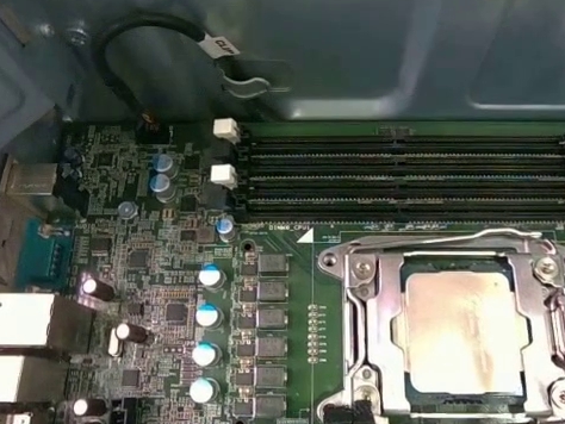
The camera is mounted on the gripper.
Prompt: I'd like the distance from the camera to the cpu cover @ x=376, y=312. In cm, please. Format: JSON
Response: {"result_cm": 16.8}

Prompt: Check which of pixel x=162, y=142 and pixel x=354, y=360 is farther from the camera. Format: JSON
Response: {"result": "pixel x=162, y=142"}

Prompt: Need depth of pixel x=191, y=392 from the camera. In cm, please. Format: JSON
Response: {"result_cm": 16.1}

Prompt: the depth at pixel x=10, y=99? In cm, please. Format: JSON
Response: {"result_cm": 14.8}

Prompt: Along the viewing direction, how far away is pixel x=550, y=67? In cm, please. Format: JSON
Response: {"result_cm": 17.0}

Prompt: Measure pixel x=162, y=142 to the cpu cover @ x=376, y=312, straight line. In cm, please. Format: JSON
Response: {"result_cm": 11.4}

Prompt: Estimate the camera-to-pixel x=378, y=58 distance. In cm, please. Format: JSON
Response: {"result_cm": 17.4}

